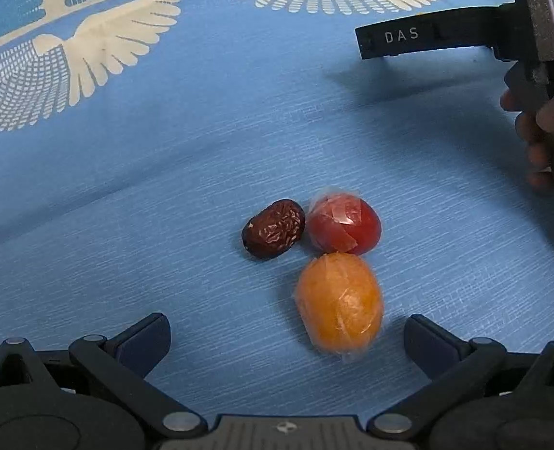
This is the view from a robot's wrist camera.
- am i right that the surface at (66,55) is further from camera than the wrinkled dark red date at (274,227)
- Yes.
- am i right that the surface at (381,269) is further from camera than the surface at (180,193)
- No.
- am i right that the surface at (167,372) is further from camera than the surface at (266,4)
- No.
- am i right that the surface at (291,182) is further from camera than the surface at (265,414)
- Yes.
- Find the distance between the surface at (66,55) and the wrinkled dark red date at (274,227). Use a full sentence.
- A straight line from the surface at (66,55) to the wrinkled dark red date at (274,227) would be 11.2 inches long.
